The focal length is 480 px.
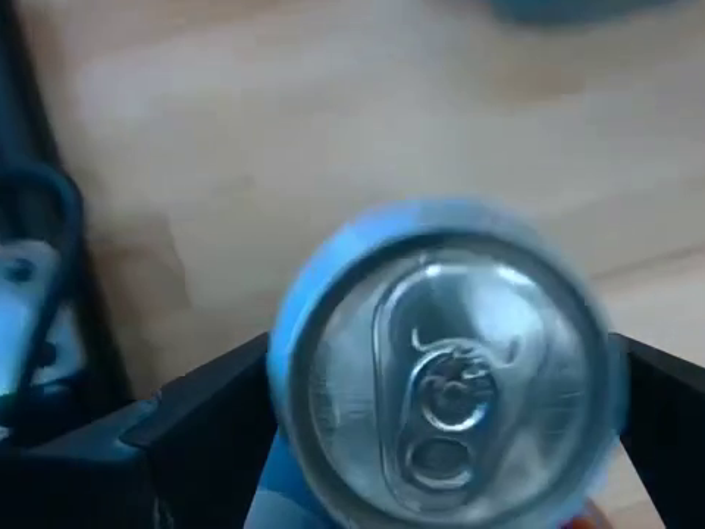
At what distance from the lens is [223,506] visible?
0.079 m

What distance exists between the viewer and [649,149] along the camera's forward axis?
0.189 meters

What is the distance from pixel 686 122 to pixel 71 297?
0.255 meters

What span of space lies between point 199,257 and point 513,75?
0.149 metres

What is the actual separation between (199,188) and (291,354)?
0.135 metres

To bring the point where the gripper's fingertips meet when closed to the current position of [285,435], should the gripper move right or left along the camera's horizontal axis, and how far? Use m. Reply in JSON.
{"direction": "left", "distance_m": 0.033}

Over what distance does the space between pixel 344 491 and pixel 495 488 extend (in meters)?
0.027

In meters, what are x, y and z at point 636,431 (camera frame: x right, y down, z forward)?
(0.054, 0.032, 0.085)

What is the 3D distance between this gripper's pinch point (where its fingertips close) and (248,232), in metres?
0.116

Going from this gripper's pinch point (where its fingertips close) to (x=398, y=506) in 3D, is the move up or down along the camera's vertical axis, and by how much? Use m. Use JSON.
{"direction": "down", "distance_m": 0.023}

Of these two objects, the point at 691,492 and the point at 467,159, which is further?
the point at 467,159

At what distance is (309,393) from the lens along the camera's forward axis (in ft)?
0.276

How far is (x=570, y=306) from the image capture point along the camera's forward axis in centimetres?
8.3

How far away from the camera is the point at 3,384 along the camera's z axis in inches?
6.91

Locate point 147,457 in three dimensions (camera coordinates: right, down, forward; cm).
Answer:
(-2.5, 2.3, 6.0)

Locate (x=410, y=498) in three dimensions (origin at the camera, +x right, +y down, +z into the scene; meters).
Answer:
(0.010, 0.042, 0.083)

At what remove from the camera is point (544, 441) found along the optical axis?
8.3 cm

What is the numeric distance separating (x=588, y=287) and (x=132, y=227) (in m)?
0.190

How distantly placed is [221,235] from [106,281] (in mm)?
50

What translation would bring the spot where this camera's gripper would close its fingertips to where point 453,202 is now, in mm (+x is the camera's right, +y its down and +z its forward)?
(20, -46, 86)

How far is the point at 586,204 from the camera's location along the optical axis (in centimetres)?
19.1

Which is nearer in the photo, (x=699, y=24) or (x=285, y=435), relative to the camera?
(x=285, y=435)

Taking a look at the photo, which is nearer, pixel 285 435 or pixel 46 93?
pixel 285 435

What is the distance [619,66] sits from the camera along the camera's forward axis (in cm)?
18.9

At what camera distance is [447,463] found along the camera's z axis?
8.3cm
